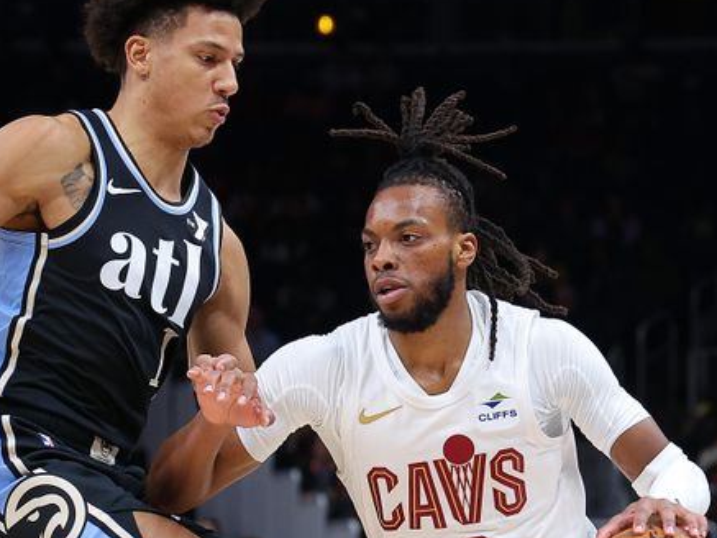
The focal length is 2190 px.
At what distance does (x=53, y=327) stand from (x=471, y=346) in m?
1.37

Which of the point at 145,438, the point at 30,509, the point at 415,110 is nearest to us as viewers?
the point at 30,509

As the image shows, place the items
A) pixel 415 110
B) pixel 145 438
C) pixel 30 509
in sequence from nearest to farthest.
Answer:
pixel 30 509 < pixel 415 110 < pixel 145 438

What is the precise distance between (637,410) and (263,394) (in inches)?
43.5

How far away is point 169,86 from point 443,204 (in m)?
0.92

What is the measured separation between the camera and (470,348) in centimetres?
649

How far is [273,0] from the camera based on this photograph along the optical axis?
964 inches

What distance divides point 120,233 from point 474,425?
1.24 meters

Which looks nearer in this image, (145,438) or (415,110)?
(415,110)

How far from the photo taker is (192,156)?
69.3ft

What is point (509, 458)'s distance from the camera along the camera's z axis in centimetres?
636

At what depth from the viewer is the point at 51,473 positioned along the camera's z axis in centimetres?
561

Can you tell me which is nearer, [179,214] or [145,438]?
[179,214]

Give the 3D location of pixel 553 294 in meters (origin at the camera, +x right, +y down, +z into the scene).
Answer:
(1.78, 0.23, 20.03)

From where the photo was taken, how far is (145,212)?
5.90 meters

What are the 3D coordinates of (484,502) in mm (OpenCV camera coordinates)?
(367, 678, 6344)

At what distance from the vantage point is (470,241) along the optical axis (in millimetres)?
6454

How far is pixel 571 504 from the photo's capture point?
6544 millimetres

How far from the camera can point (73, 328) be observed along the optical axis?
576cm

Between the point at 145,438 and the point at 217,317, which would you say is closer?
the point at 217,317

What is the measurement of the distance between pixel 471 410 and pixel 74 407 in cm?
124

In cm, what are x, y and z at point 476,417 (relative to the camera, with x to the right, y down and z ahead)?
(34, 43, 636)

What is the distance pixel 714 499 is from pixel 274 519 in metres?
3.97
